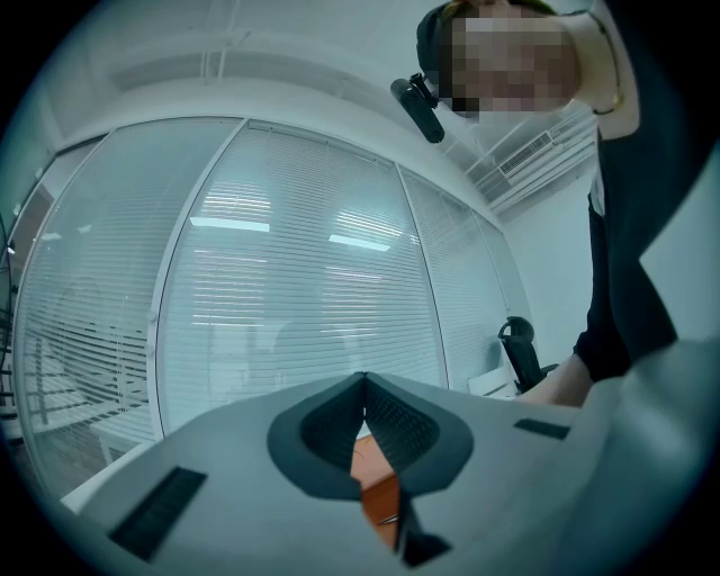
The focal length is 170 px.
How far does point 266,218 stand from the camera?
56.3 cm

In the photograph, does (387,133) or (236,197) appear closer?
(236,197)

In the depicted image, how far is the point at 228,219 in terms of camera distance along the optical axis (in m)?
0.490

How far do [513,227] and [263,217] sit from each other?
3.117 meters

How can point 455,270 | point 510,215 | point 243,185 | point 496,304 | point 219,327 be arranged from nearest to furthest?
point 219,327 → point 243,185 → point 455,270 → point 496,304 → point 510,215

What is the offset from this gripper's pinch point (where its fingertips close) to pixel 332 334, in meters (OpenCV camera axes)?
(-0.104, 0.108, 0.449)

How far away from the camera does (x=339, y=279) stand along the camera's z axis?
63.2 centimetres

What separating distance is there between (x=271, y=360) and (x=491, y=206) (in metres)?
3.072

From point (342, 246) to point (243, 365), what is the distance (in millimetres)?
546

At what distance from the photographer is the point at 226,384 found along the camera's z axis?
363mm

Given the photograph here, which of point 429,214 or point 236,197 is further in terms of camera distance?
point 429,214

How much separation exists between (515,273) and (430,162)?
1.750m

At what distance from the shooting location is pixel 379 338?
2.083 ft

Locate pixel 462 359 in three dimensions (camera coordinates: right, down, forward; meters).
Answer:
(0.553, 0.392, 0.799)

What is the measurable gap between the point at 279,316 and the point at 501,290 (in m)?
1.754

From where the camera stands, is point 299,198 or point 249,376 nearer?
point 249,376

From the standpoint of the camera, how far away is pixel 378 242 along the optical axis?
782 millimetres

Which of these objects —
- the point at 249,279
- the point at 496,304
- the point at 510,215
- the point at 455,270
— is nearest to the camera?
the point at 249,279

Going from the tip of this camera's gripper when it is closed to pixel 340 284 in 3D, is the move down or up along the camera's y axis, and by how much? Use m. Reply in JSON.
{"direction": "up", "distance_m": 0.066}

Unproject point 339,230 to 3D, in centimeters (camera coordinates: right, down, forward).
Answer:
(-9.3, -24.6, 70.2)

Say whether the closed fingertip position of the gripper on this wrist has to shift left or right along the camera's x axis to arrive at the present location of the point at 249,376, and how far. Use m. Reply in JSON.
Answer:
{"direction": "left", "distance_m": 0.328}

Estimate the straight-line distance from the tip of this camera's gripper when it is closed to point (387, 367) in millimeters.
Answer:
571

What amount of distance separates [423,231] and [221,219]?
1.009m

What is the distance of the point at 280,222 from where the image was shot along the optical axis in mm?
589

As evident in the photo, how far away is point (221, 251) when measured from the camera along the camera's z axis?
45.4 cm

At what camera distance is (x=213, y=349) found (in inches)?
14.69

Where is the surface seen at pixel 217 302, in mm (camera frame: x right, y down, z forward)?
(-424, 44, 415)
